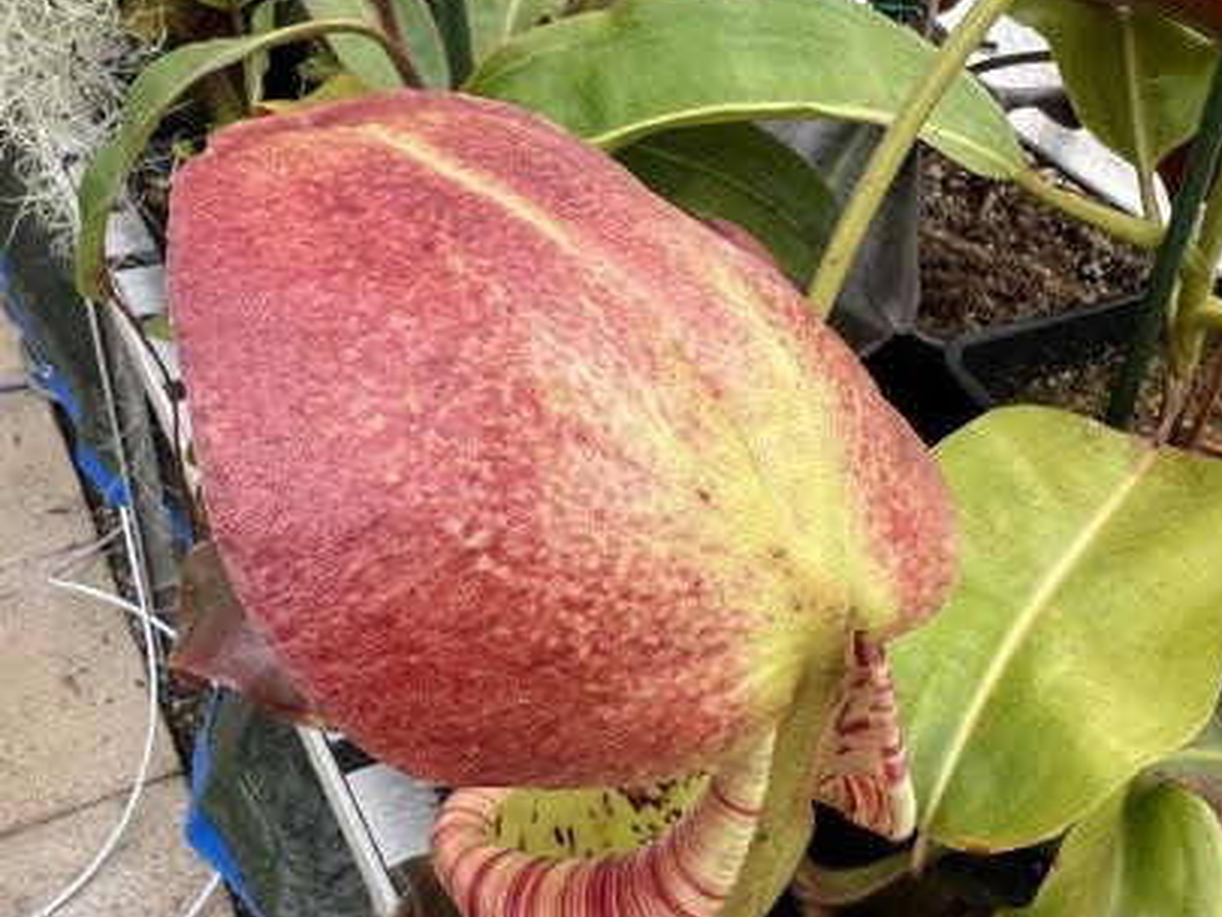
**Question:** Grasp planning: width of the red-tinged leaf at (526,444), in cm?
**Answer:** 14.8 centimetres

